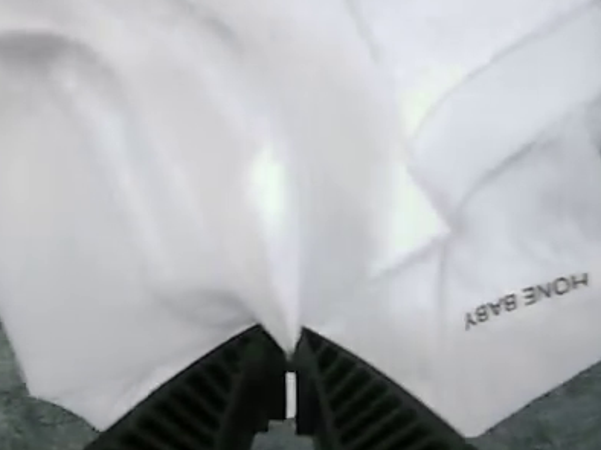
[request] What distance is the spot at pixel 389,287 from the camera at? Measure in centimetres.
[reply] 14.5 cm.
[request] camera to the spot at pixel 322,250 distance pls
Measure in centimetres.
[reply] 14.0 cm.
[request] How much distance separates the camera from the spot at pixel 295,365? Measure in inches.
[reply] 5.0 in.
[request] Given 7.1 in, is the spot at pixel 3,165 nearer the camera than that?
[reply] Yes.
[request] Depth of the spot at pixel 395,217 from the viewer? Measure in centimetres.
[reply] 14.1 cm.
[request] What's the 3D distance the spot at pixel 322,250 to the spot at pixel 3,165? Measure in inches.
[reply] 2.6 in.
